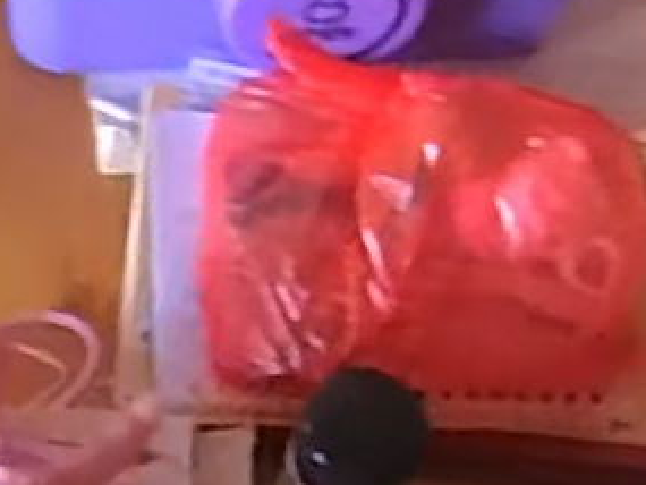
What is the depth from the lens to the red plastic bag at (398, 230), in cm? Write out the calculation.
Edges: (199, 207), (645, 207)
Actual span parallel to the image plane ≈ 16.5 cm
Span in the image = 645 - 199 = 446 px
Focal length ≈ 1390 px
Depth = focal length · actual span / span in the image = 1390 · 16.5 / 446 = 51.4 cm
